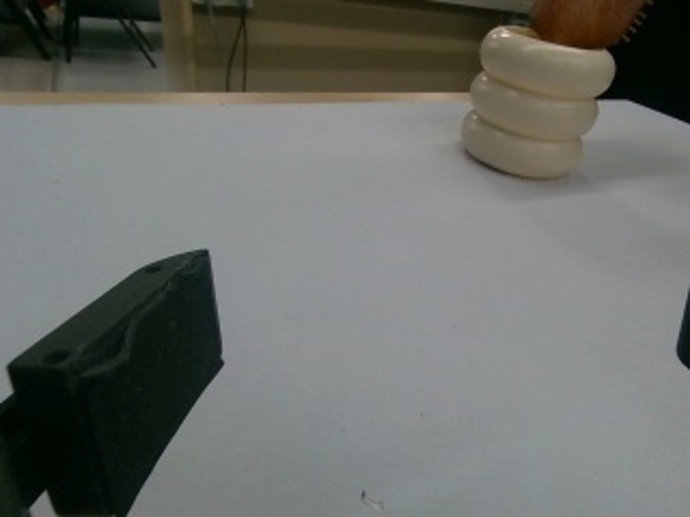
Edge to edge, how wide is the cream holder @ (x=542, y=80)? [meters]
About 0.099 m
